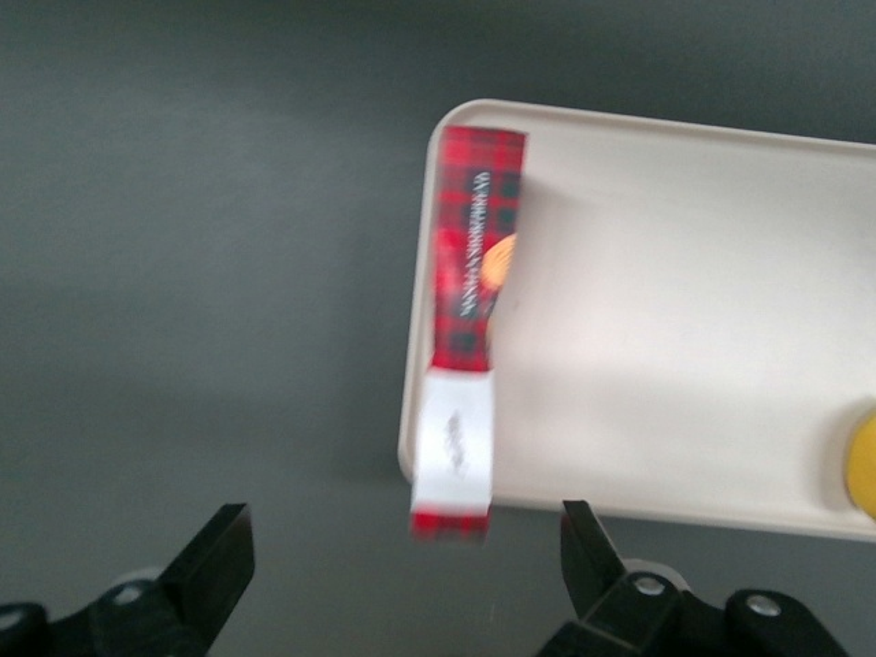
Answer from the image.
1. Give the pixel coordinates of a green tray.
I don't see the green tray anywhere in the frame.
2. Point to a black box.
I can't answer that: there isn't a black box in the photo.
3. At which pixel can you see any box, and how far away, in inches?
471,301, 11.1 inches
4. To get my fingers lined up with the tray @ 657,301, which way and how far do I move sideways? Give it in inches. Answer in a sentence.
The left/right gap between the gripper fingers and the tray @ 657,301 measures 6.4 inches to the right.
